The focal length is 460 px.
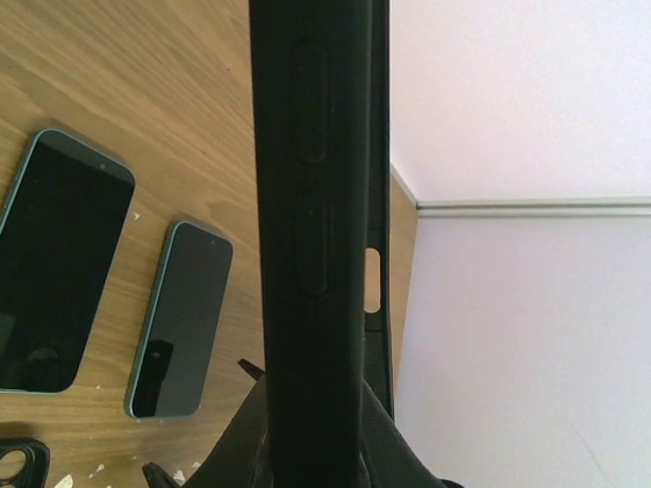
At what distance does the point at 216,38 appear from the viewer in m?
0.384

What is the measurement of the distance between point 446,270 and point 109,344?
0.723m

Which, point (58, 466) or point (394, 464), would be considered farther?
point (58, 466)

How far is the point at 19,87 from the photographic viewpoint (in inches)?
9.59

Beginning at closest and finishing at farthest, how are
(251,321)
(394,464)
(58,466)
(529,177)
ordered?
1. (394,464)
2. (58,466)
3. (251,321)
4. (529,177)

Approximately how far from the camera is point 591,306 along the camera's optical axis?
78.8cm

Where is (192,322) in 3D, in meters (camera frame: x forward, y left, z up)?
(0.357, 0.105, -0.062)

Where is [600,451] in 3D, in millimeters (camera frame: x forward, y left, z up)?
(722, -427, -323)

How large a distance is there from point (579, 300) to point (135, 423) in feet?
2.451

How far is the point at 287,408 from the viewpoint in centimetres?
6.2

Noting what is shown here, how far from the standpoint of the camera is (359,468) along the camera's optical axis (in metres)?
0.067

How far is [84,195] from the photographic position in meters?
0.271

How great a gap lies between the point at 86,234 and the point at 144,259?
0.184 ft

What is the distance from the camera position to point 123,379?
0.311 metres

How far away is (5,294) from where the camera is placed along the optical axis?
0.770 feet

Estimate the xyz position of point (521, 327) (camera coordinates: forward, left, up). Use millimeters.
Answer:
(824, -348, -148)

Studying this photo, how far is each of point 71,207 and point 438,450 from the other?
0.761 m

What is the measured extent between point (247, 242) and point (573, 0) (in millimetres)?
386

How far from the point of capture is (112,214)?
288 millimetres

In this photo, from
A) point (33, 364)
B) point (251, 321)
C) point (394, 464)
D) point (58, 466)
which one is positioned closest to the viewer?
point (394, 464)

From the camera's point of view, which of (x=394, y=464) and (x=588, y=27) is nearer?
(x=394, y=464)

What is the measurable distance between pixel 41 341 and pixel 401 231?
2.134 feet

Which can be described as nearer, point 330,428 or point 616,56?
point 330,428
